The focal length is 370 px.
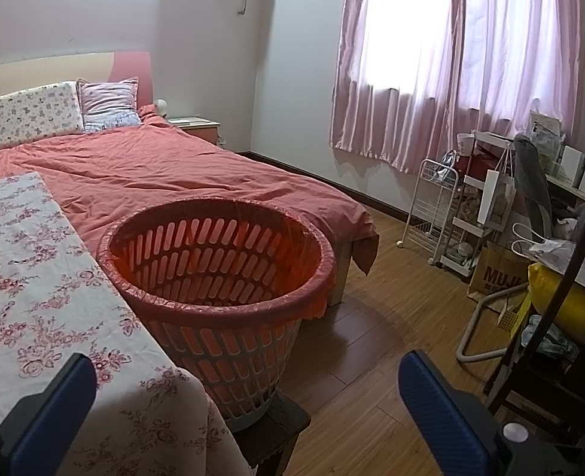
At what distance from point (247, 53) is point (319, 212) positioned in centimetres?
249.9

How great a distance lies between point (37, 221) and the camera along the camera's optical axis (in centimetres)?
38.7

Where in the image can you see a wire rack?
[435,206]

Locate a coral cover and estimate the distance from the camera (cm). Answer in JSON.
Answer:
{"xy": [179, 176], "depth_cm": 140.5}

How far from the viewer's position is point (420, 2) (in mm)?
2011

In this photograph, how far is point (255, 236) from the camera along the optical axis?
55.2 centimetres

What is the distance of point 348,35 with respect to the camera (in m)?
2.438

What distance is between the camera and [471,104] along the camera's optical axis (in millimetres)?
1992

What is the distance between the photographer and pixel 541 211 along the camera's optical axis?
100.9 centimetres

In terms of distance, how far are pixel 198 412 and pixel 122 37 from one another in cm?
281.7

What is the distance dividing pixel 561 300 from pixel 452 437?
2.639 ft

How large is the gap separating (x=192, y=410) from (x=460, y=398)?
0.205 meters

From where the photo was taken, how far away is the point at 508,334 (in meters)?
1.498

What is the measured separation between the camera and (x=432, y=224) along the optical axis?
2375 mm

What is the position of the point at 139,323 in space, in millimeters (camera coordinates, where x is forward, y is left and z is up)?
(264, 119, -66)

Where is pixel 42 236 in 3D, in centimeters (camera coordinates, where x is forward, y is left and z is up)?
(35.7, 28.8, 0.5)

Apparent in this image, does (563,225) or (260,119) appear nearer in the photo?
(563,225)

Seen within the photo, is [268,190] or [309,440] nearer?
[309,440]

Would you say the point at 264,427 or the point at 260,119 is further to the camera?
the point at 260,119

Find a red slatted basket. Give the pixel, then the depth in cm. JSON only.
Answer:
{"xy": [218, 279], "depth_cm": 58.2}
